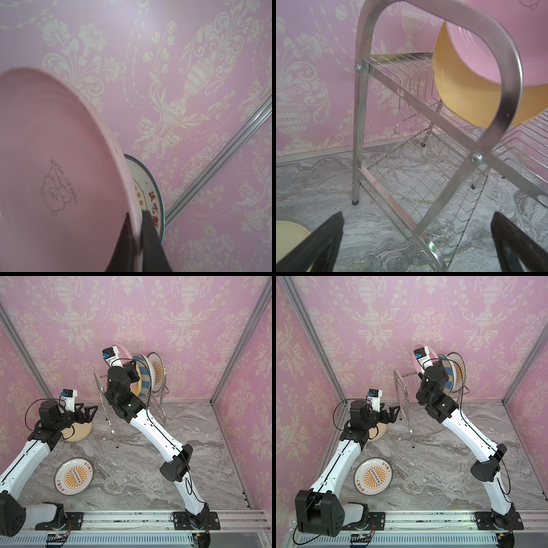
Q: how far is the yellow plate @ [460, 94] off the gripper line vertically in the hand cam
A: up: 2.7 cm
Q: If the gripper were to line up with the yellow plate @ [460, 94], would it shift left or right?
A: right
Q: After a 45 cm push forward along its pointing axis, is the end effector still shy of the yellow plate @ [460, 94]?
A: no
